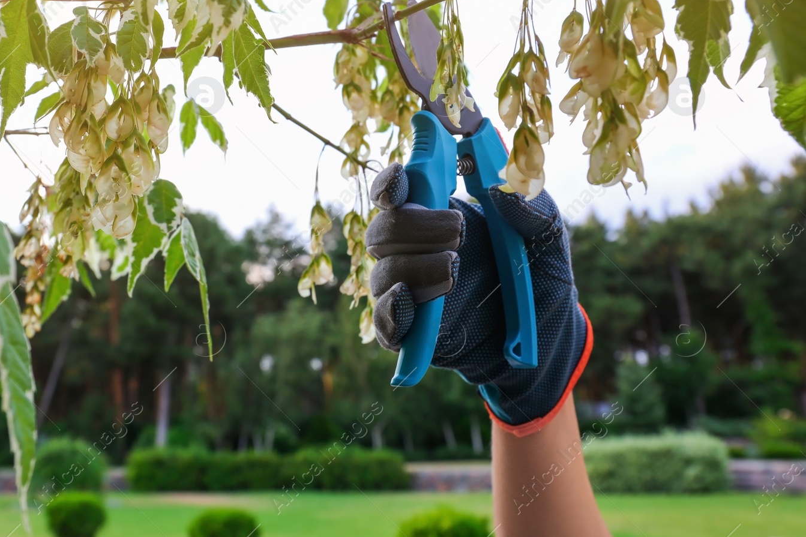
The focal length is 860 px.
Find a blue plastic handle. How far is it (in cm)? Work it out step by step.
Location: (434, 196)
Edges: (413, 384), (433, 114)
Span in pixels = √((433 − 413)² + (384 − 114)²) = 271 px
Actual span ≈ 13.1 cm
Depth = focal length × actual span / span in pixels = 860 × 13.1 / 271 = 41.6 cm
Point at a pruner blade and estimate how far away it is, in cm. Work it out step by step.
Location: (426, 68)
Edges: (388, 3), (465, 135)
Span in pixels = √((465 − 388)² + (135 − 3)²) = 153 px
Actual span ≈ 8.1 cm
Depth = focal length × actual span / span in pixels = 860 × 8.1 / 153 = 45.5 cm
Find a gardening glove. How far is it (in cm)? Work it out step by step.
Location: (476, 294)
Edges: (376, 177), (568, 394)
Span in pixels = √((568 − 376)² + (394 − 177)²) = 290 px
Actual span ≈ 16.2 cm
Depth = focal length × actual span / span in pixels = 860 × 16.2 / 290 = 48.0 cm
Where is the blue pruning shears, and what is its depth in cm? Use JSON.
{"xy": [437, 192], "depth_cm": 41.9}
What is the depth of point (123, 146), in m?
0.361
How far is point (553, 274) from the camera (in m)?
0.494
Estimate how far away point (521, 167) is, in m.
0.316
